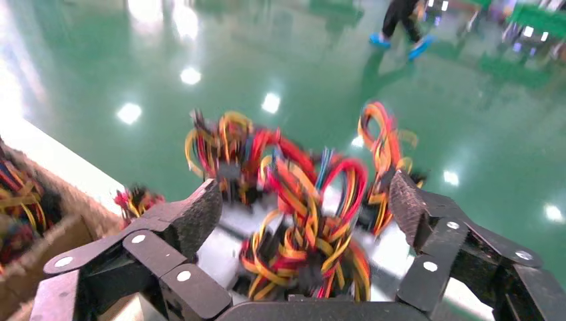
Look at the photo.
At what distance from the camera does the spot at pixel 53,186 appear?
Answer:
36.7 cm.
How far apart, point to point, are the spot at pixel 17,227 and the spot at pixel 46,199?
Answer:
4.1 cm.
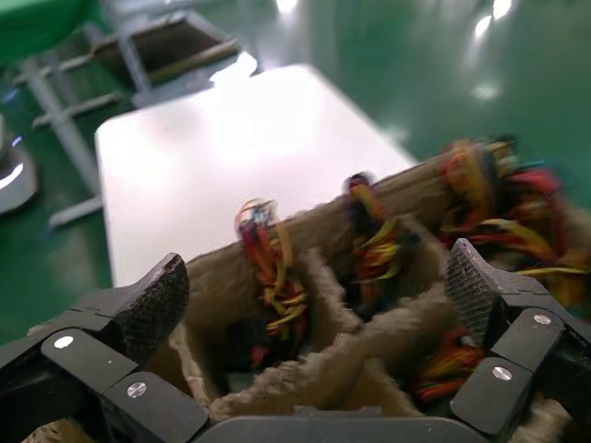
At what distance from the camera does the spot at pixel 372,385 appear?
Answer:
28.7 cm.
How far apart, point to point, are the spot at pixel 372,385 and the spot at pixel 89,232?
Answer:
172.5 cm.
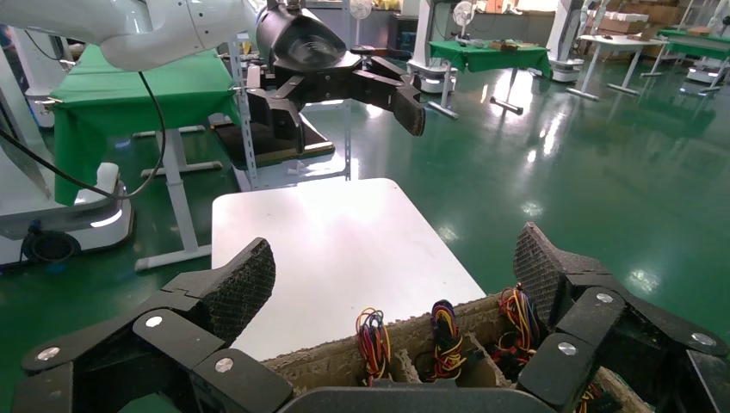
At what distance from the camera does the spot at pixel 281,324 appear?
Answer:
77.4 cm.
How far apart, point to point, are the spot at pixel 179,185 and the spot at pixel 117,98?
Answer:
44.3 cm.
